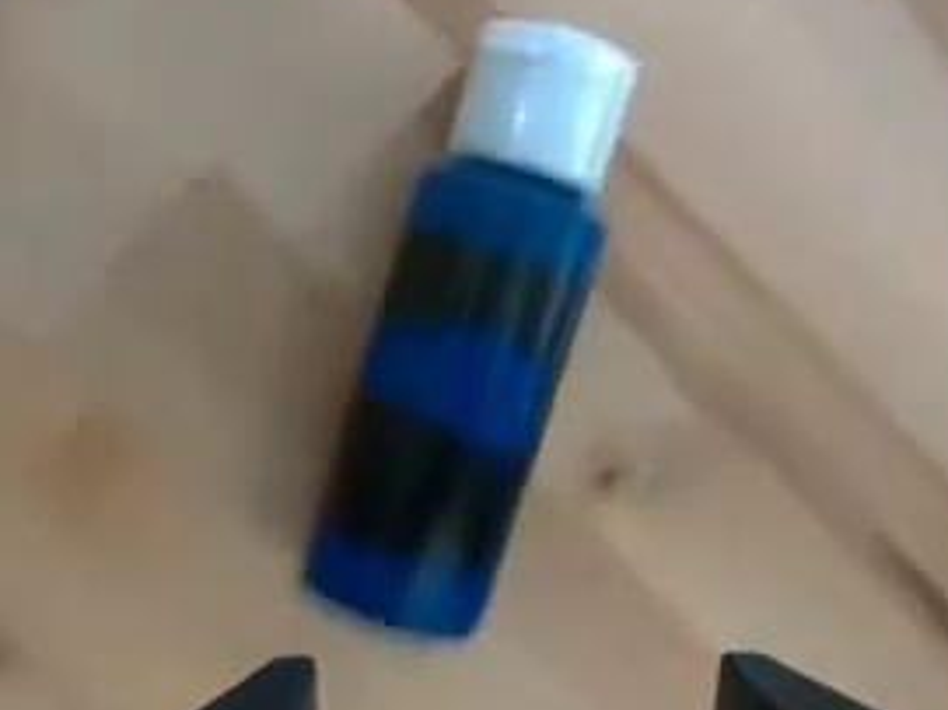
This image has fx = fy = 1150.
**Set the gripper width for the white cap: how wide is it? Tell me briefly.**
Somewhere near 2.6 centimetres.

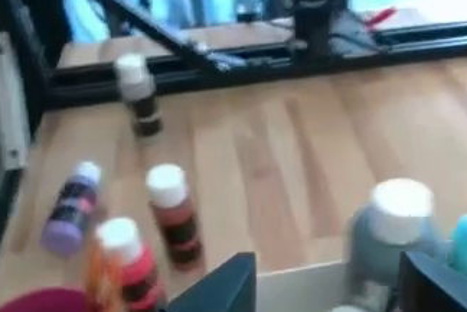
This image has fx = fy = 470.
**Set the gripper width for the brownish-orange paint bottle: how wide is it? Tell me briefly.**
Somewhere near 3.1 centimetres.

